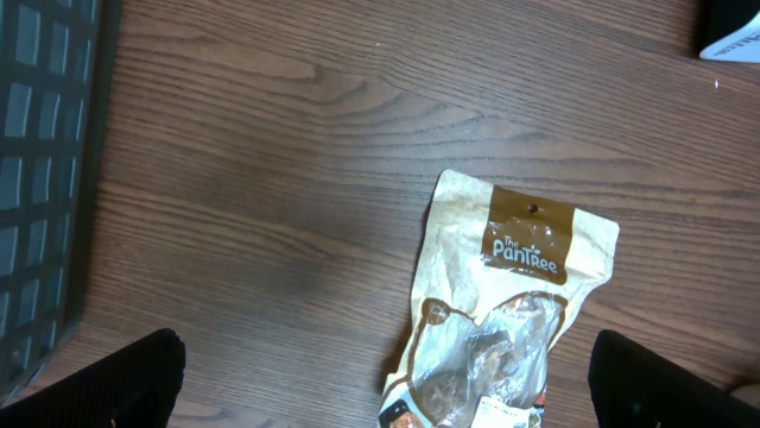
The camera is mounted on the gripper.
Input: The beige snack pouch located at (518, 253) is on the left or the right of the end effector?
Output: The beige snack pouch located at (518, 253)? right.
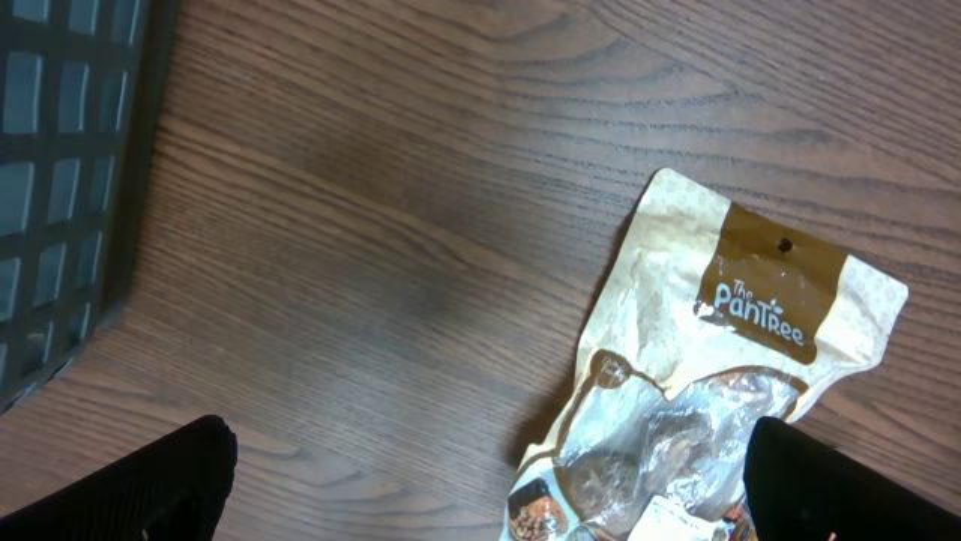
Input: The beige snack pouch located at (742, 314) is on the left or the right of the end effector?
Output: The beige snack pouch located at (742, 314)? right.
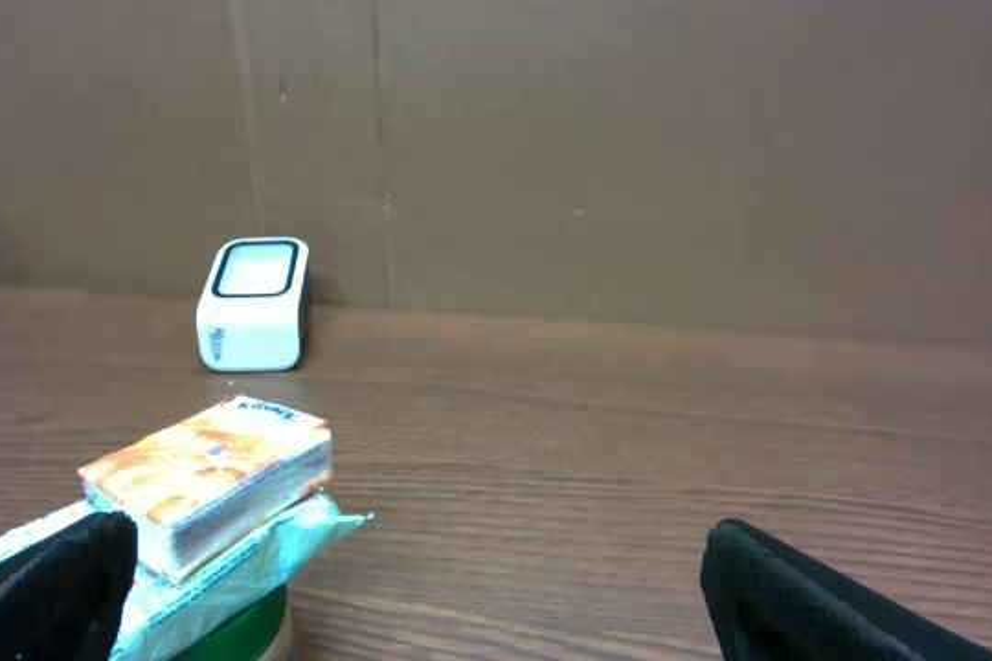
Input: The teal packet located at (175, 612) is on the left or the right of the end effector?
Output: The teal packet located at (175, 612)? left.
